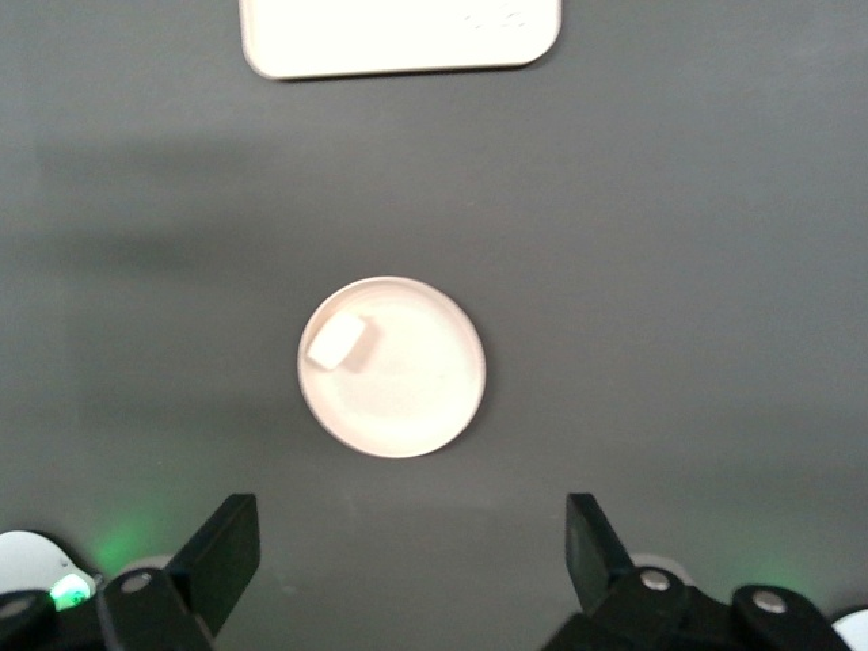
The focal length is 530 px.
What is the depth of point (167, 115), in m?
0.55
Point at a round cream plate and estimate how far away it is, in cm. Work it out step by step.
Location: (414, 395)
Endpoints: (297, 367), (484, 367)
Size in pixels = 484 - 297 = 187 px
Real size ~ 20.1 cm
Distance from the camera = focal length * real size / size in pixels = 530 * 20.1 / 187 = 57.0 cm
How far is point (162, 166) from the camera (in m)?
0.56
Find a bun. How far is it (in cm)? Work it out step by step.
Location: (339, 339)
Endpoints: (316, 365), (354, 314)
Size in pixels = sqrt((354 - 316)**2 + (365 - 314)**2) = 64 px
Real size ~ 6.6 cm
Distance from the camera = focal length * real size / size in pixels = 530 * 6.6 / 64 = 54.7 cm
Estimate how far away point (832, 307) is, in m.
0.51
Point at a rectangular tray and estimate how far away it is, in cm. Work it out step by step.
Location: (400, 34)
Endpoints: (242, 40), (556, 40)
Size in pixels = 556 - 242 = 314 px
Real size ~ 31.0 cm
Distance from the camera = focal length * real size / size in pixels = 530 * 31.0 / 314 = 52.3 cm
